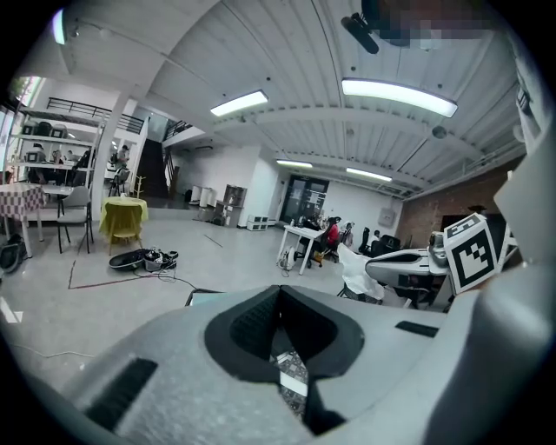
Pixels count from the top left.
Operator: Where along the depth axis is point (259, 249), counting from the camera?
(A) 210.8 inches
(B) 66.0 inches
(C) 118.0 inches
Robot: (C) 118.0 inches
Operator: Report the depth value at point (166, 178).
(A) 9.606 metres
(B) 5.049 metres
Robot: (B) 5.049 metres
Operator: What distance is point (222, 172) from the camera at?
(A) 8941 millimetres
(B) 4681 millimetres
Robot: (B) 4681 millimetres
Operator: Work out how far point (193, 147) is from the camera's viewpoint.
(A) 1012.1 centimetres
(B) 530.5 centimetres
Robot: (B) 530.5 centimetres
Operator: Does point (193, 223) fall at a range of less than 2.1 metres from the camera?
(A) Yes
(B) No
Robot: (B) No
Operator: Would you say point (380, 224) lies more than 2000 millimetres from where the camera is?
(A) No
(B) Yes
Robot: (B) Yes
